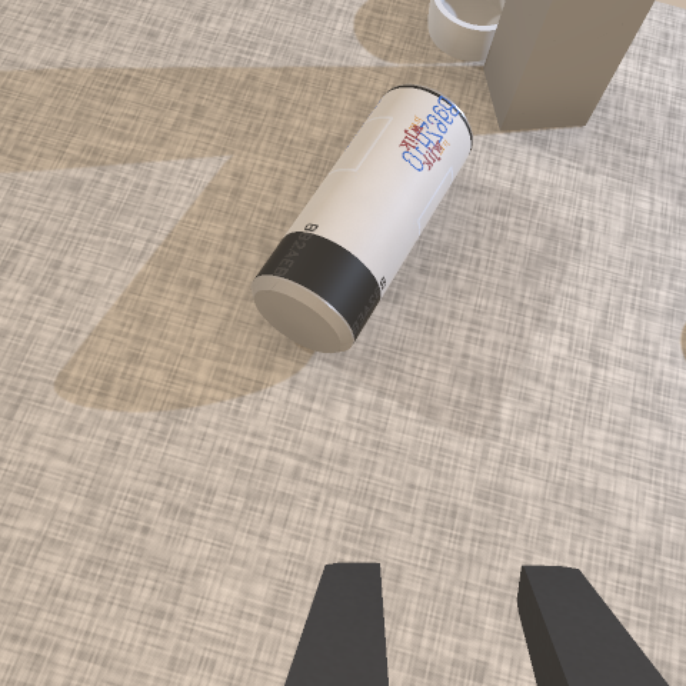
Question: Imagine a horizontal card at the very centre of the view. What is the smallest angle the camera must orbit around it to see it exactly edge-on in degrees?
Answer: 66°

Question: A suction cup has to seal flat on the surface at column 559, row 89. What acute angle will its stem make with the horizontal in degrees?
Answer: 0°

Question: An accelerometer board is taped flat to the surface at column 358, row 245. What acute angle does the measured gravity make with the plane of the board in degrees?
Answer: 70°

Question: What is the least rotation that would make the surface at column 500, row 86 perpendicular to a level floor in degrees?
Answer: 0°

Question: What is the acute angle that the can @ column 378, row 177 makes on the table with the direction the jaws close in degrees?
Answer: 62°

